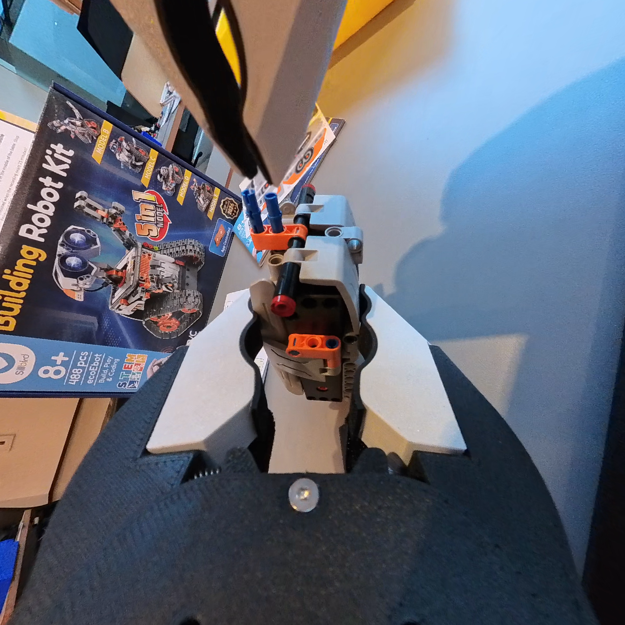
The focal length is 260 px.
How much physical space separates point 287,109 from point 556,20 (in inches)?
8.53

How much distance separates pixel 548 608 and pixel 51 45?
5.093 meters

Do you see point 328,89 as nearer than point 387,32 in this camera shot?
No

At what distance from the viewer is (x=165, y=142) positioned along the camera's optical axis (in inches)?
58.93

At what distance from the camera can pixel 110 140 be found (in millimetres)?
296

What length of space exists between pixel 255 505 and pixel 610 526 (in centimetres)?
12.8

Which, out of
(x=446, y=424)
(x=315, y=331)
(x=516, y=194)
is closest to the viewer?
(x=446, y=424)

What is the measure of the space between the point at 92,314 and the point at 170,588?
0.361 metres

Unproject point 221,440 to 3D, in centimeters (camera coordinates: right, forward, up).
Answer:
(-2.3, 6.5, -3.2)

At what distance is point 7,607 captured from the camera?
50.24 inches

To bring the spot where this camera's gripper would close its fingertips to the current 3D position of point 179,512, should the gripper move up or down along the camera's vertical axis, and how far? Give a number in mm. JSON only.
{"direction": "down", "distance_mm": 51}

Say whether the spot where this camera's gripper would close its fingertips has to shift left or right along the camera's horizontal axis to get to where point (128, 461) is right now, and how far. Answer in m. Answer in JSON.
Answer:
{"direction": "left", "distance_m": 0.041}

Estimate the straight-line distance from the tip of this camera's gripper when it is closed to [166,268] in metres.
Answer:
0.285

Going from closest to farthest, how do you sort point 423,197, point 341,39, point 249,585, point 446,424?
point 249,585 < point 446,424 < point 423,197 < point 341,39

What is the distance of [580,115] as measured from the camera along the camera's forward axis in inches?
5.38

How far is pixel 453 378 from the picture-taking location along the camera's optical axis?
0.260 ft

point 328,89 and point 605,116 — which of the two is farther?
point 328,89

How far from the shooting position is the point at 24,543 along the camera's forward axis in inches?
59.90

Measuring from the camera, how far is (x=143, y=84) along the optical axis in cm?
148.4

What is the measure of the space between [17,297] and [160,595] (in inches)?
14.30

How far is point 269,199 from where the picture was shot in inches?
3.72

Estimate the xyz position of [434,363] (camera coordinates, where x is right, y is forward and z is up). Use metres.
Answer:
(0.039, 0.085, -0.017)

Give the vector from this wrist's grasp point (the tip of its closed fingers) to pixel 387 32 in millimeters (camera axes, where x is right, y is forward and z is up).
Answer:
(76, 113, 270)

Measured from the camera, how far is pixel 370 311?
0.111 m

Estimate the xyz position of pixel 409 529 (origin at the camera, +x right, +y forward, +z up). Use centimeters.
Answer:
(1.7, 4.6, -3.8)

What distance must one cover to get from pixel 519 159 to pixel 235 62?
382mm
